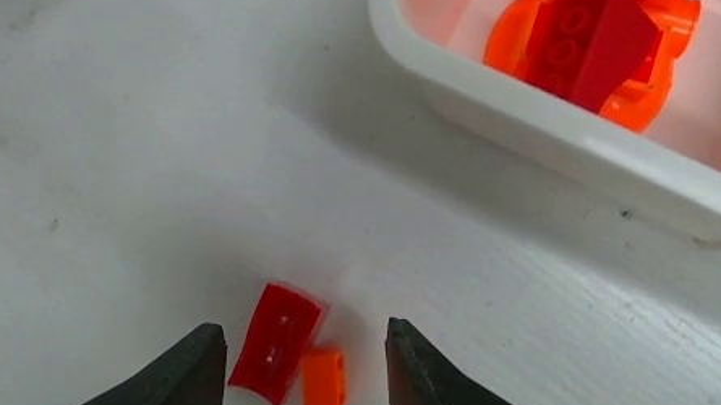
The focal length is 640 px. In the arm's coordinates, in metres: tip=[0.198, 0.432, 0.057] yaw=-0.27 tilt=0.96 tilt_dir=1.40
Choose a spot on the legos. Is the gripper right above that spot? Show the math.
Legos: pixel (276, 342)
Where the gripper would land: (316, 332)
Error right in the picture ~ -0.012 m
Error up in the picture ~ -0.002 m
Picture right, in the arm's axes = (cos(yaw), sin(yaw)) = (cos(-0.27), sin(-0.27)) = (0.964, -0.267)
Picture up, in the arm's axes = (-sin(yaw), cos(yaw)) = (0.267, 0.964)
Move = error right * picture right + error up * picture up = -0.012 * (0.964, -0.267) + (-0.002) * (0.267, 0.964) = (-0.012, 0.001) m
Target = tip + move = (0.198, 0.432) + (-0.012, 0.001) = (0.186, 0.433) m
Length of the move = sqrt((-0.012)**2 + 0.001**2) = 0.012 m
Lined up (within 0.02 m)? 0.012 < 0.02, so yes
